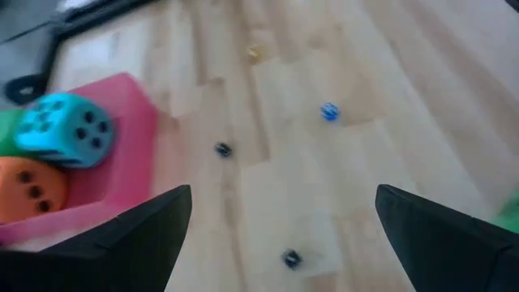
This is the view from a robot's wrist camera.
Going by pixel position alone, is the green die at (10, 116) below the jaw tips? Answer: no
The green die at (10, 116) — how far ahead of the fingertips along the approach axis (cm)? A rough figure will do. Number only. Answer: 25
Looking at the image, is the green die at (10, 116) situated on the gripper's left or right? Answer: left
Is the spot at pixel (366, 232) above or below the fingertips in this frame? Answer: below
